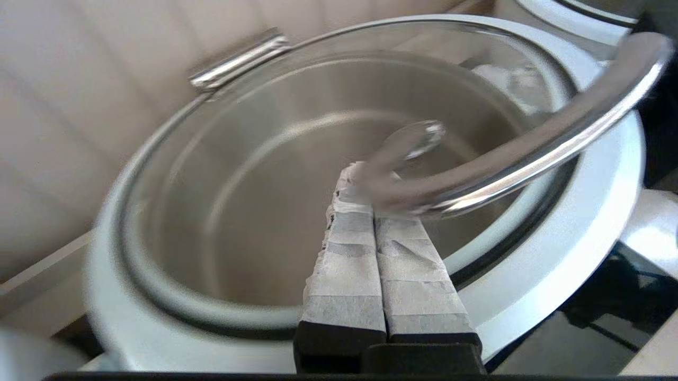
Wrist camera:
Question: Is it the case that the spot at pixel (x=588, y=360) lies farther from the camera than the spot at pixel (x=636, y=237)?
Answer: Nope.

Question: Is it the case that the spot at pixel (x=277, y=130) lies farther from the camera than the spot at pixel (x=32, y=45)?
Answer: Yep.

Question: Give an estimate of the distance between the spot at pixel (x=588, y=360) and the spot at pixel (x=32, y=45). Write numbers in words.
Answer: Five hundred forty-two millimetres.

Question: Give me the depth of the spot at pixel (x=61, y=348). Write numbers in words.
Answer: Three hundred thirty-three millimetres.

